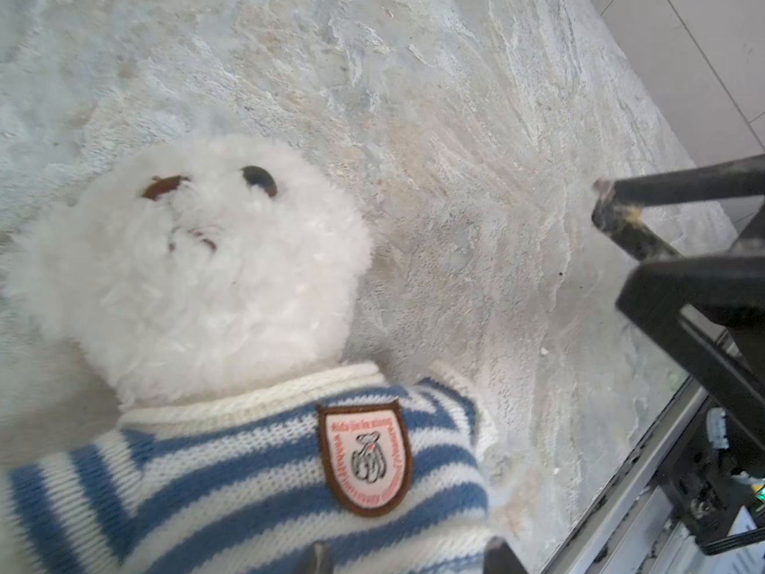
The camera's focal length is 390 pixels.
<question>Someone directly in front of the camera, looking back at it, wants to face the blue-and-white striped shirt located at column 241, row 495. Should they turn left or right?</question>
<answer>right</answer>
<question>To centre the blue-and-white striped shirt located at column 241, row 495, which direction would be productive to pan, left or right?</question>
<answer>left</answer>
